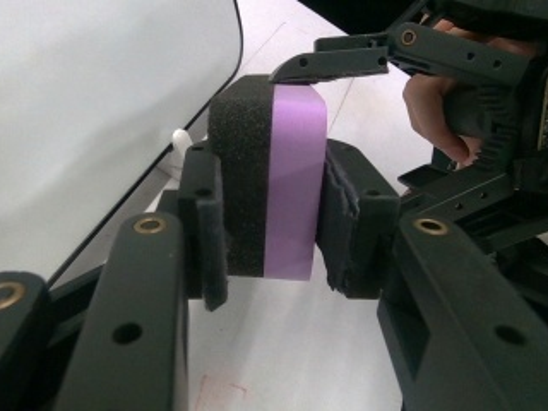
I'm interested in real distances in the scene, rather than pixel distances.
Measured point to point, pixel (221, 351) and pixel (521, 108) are 0.170 m apart.
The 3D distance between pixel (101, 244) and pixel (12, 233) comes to 0.063 m.
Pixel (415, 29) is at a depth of 0.129 m.
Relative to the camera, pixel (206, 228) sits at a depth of 0.082 m.
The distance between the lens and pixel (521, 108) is 0.143 m.
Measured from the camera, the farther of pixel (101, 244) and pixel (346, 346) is pixel (346, 346).
